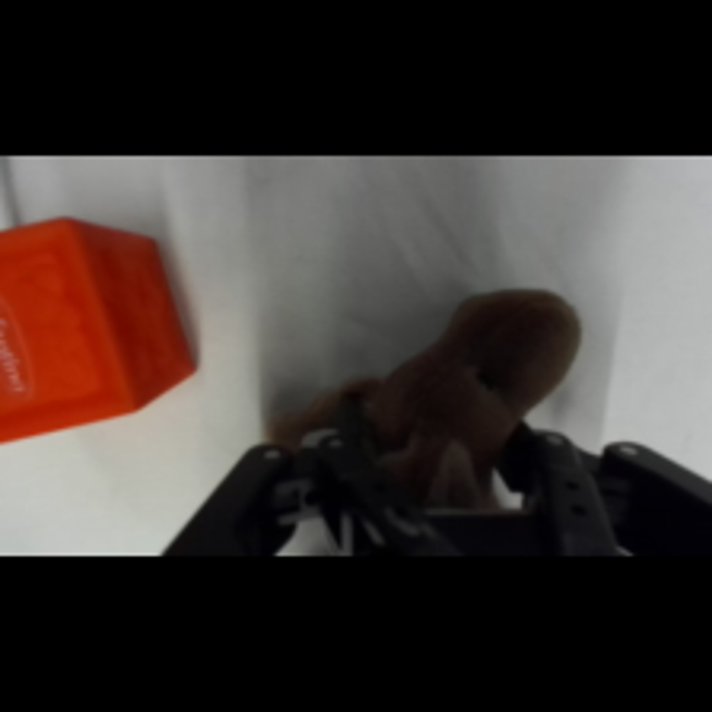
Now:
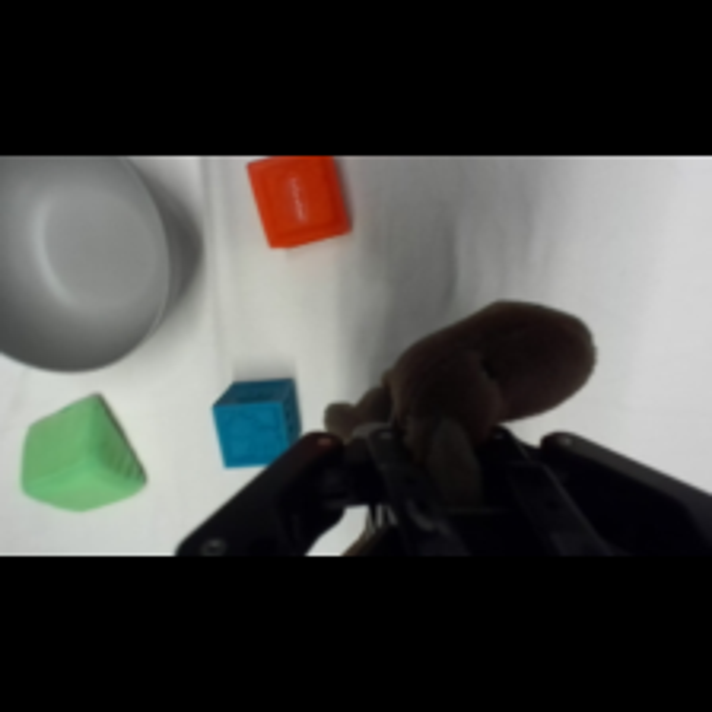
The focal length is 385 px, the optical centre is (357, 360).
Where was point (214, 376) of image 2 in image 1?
out of view
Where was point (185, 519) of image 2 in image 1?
out of view
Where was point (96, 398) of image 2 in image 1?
out of view
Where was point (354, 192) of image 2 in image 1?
[194, 299]
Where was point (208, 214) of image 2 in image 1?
out of view
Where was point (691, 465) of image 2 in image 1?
out of view
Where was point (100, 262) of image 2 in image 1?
out of view
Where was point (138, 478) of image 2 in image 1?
out of view
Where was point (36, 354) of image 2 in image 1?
out of view
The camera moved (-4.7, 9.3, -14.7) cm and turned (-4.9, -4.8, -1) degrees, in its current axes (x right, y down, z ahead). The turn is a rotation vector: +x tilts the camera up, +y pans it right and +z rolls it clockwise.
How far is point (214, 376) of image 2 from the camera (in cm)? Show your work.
In image 1: out of view, so can't triangulate
Depth ≈ 34.2 cm
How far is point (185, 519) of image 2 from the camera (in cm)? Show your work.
In image 1: out of view, so can't triangulate
Depth ≈ 38.6 cm
